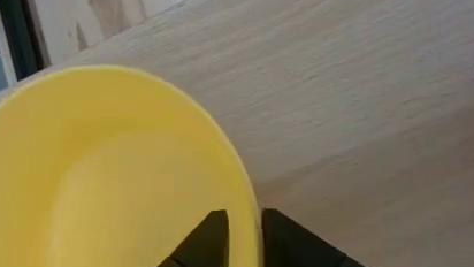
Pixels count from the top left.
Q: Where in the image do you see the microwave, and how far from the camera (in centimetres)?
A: I can't find the microwave in this picture.
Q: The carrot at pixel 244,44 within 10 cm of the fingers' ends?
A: This image doesn't seem to have a carrot in it.
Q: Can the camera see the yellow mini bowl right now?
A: yep
